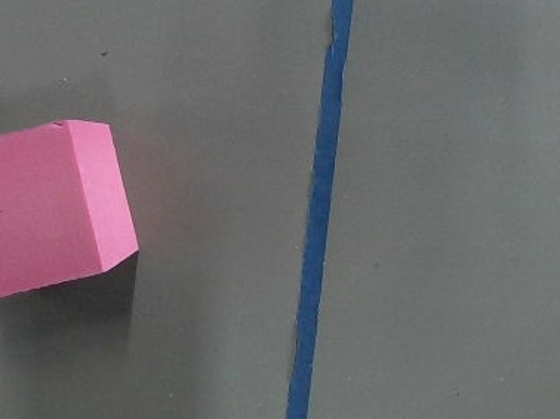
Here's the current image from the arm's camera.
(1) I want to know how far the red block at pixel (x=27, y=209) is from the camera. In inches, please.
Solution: 10.5 in
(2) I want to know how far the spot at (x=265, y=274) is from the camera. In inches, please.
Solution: 13.0 in
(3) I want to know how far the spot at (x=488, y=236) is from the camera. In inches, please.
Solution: 12.9 in
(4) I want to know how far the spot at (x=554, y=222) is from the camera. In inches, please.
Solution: 12.8 in
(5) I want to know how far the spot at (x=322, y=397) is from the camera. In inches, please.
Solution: 13.2 in
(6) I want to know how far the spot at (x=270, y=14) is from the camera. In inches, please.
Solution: 12.5 in
